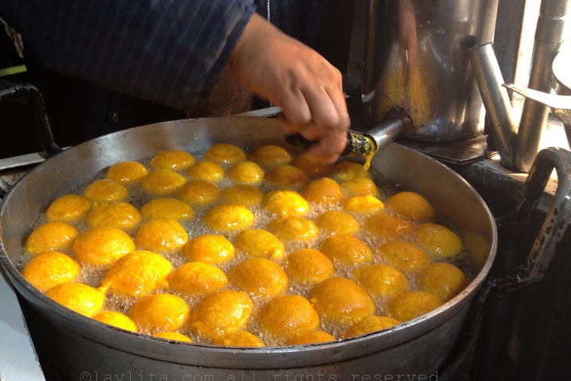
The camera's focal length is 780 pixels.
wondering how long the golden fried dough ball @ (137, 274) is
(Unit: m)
Around 0.069 meters long.
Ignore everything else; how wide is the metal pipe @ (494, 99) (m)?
It measures about 0.028 meters.
